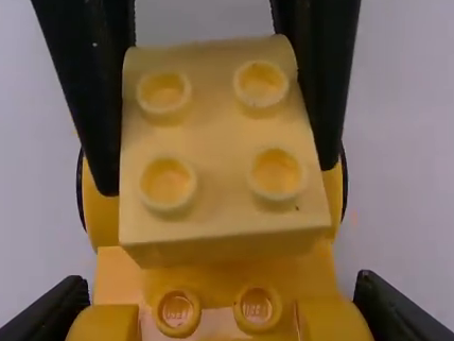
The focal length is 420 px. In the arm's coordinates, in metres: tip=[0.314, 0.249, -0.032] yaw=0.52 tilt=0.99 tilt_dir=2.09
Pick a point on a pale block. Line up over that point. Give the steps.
Pale block: at (221, 140)
Where the gripper would land: (219, 297)
Error right in the image ≈ 0.001 m
Error up in the image ≈ 0.019 m
Image right, in the arm's axes = (cos(yaw), sin(yaw)) = (cos(0.52), sin(0.52)) = (0.868, 0.497)
Image up, in the arm's axes = (-sin(yaw), cos(yaw)) = (-0.497, 0.868)
Move = error right * image right + error up * image up = 0.001 * (0.868, 0.497) + 0.019 * (-0.497, 0.868) = (-0.009, 0.017) m
Target = tip + move = (0.314, 0.249) + (-0.009, 0.017) = (0.305, 0.266) m
Distance to move = sqrt((-0.009)^2 + 0.017^2) = 0.019 m
Lined up before the move (within 0.02 m)? 0.019 < 0.02, so yes
